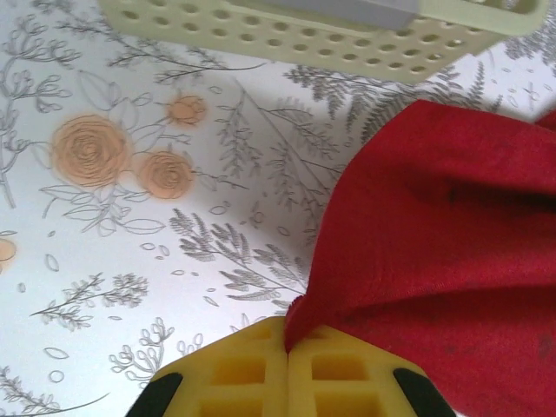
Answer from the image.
Q: Please report the distance between the lens and point (72,72). Round it.
A: 18 cm or so.
Q: Give an estimate of the distance between point (72,72) and point (34,334). Round it.
A: Roughly 14 cm in a straight line.
Q: What depth would a depth sensor at the camera report for point (424,38)? Round it.
A: Estimated at 17 cm.
Q: Report the depth value at point (419,314). Round it.
A: 17 cm.
Q: What is the distance between the camera and point (9,257)? Round it.
A: 17 cm.
Q: How far off is point (34,334) from whoever took this picture? Round it.
A: Depth: 17 cm.
Q: Where along the depth axis is point (37,340), counting from the camera? Round it.
A: Looks like 17 cm.
Q: Tell me if point (398,198) is nearer to the camera than 9.9 cm.
A: nope
